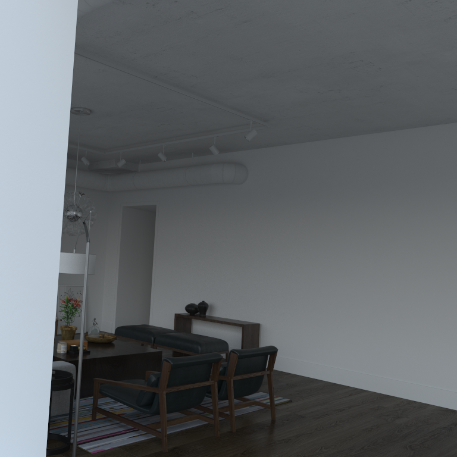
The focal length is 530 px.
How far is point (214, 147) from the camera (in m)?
7.027
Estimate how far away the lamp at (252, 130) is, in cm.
617.0
